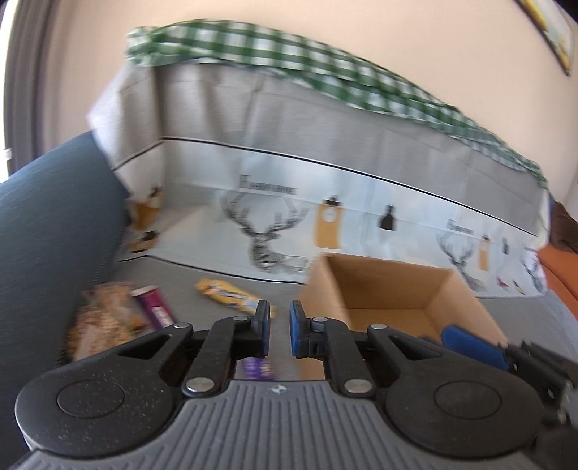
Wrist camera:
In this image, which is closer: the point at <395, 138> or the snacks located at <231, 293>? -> snacks located at <231, 293>
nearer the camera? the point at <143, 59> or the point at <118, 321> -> point at <118, 321>
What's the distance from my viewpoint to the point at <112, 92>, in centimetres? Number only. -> 37.1
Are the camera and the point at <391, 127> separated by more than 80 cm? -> no
